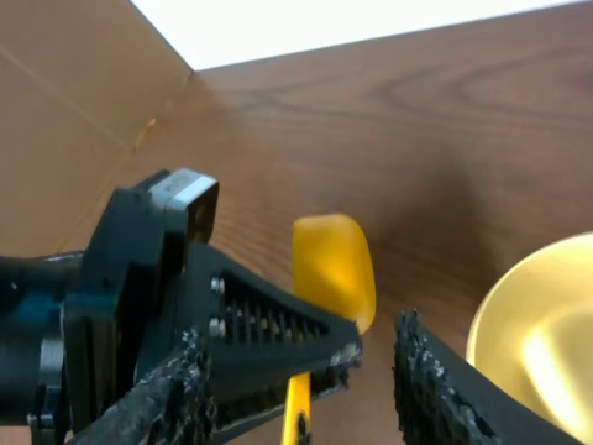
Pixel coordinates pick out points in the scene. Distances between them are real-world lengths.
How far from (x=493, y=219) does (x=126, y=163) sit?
2.187 feet

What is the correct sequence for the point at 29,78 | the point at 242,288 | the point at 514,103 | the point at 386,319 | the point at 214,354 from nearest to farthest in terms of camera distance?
the point at 214,354 < the point at 242,288 < the point at 386,319 < the point at 514,103 < the point at 29,78

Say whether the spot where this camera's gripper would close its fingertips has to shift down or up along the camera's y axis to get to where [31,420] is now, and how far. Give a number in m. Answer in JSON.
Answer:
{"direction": "down", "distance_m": 0.025}

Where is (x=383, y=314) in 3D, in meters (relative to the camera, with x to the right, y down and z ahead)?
(0.066, 0.070, 0.305)

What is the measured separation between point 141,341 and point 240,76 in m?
0.637

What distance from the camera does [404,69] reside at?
0.449 m

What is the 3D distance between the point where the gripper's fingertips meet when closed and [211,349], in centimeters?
3.9

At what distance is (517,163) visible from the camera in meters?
0.312

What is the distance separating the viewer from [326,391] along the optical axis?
0.160 m

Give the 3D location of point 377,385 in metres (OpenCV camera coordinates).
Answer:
(0.056, 0.113, 0.279)

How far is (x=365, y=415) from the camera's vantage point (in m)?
0.272

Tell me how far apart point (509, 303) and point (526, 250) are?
0.110 metres

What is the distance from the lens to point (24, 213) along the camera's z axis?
0.669 meters

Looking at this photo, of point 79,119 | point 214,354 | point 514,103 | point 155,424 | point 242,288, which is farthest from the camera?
point 79,119

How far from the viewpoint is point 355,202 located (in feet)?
1.258

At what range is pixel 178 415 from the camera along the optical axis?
79 millimetres

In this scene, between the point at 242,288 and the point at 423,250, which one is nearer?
the point at 242,288

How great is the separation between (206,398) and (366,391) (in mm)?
210

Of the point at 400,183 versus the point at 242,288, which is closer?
the point at 242,288

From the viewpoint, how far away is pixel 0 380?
0.114 metres

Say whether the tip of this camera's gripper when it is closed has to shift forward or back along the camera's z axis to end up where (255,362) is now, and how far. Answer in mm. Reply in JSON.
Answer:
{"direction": "forward", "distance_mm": 35}

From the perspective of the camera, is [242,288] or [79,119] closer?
[242,288]

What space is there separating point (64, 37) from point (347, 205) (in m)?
0.585

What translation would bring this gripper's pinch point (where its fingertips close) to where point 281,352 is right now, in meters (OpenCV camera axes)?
(-0.004, 0.011, 0.044)

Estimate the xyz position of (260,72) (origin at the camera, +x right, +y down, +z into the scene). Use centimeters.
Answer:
(-6.0, -24.5, 65.2)

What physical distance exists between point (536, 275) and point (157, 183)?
0.601 ft

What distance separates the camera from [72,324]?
98mm
